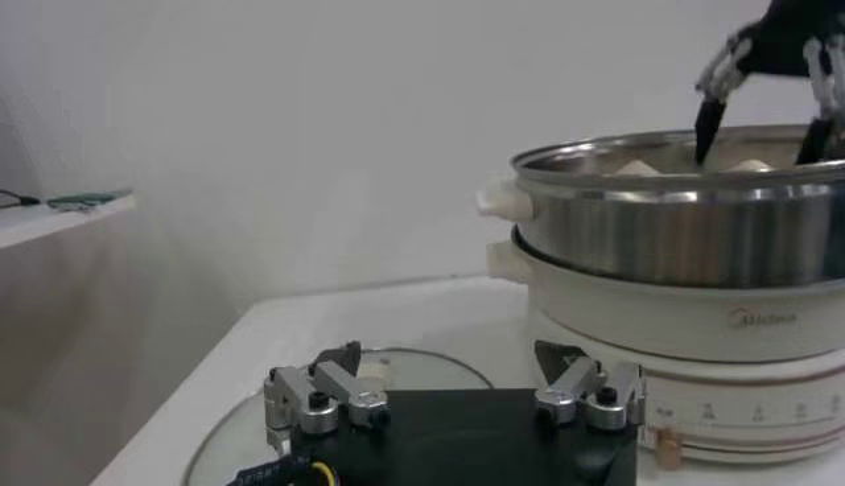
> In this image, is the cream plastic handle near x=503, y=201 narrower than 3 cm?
No
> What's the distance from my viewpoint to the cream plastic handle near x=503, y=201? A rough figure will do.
About 0.37 m
